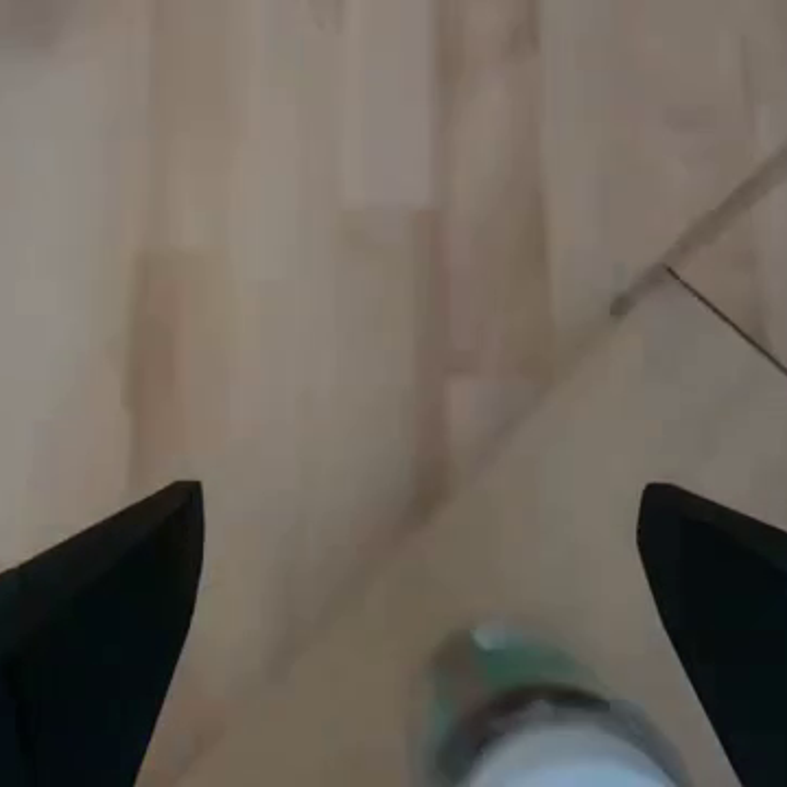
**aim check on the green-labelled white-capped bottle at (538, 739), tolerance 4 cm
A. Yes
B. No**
B

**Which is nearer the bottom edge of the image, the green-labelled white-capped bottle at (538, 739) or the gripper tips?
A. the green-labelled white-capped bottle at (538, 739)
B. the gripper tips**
A

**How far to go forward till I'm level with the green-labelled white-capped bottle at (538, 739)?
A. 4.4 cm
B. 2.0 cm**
B

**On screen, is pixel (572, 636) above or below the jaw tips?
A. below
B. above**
A

